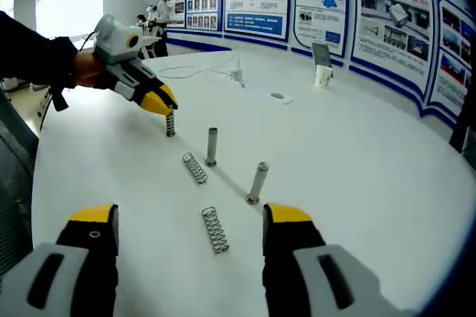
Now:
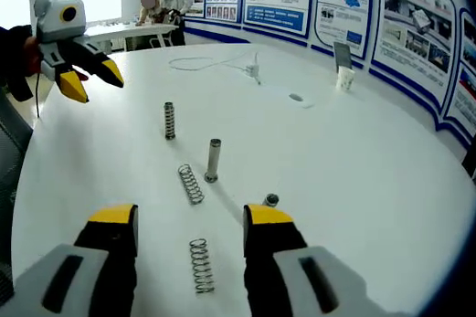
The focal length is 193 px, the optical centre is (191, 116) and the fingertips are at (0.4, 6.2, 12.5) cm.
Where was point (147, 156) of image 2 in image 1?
[152, 151]
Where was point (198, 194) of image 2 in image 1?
[203, 175]
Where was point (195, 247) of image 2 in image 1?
[206, 215]
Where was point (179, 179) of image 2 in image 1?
[184, 166]
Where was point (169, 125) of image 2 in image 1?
[169, 124]
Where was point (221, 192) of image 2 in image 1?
[222, 174]
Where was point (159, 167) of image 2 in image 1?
[164, 159]
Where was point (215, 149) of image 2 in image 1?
[212, 136]
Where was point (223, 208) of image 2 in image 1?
[226, 187]
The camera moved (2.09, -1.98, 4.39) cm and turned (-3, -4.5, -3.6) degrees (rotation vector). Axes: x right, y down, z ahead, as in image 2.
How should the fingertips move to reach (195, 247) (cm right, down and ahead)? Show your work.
In image 1: (206, 215)
Lens distortion: too large to triangulate
Depth by eye ~ 14.5 cm
Right of the camera ~ 0.3 cm
Down from the camera ~ 11.8 cm
Offset = (right, down, depth) - fingertips = (0.3, 11.8, 14.5) - (0.4, 6.2, 12.5) = (-0.1, 5.6, 2.0) cm
Between the fingers? no
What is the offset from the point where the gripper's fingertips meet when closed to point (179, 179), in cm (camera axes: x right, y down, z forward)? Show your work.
In image 1: (184, 166)
Lens distortion: small
Corrected for the turn = (184, 166) rotated by (3, 4.5, 3.6) degrees = (196, 155)
Shift in y = 155 - 179 = -24 px
Pixels from centre = 155 - 116 = 39 px
Depth = (focal length * move down - pixels from centre * move ahead) / shift = (193 * (-1.98) - 39 * 4.39) / (-24) = (-382.14 - 171.21) / (-24) = -553.35 / (-24) = 23.1 cm
Right of the camera ~ -1.5 cm
Down from the camera ~ 7.9 cm
Offset = (right, down, depth) - fingertips = (-1.5, 7.9, 23.1) - (0.4, 6.2, 12.5) = (-1.9, 1.7, 10.6) cm
Between the fingers? no
